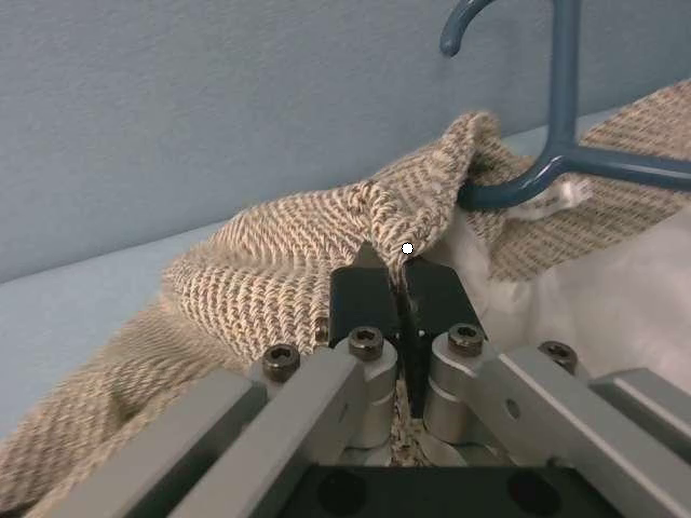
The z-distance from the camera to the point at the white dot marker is 18.0 centimeters.
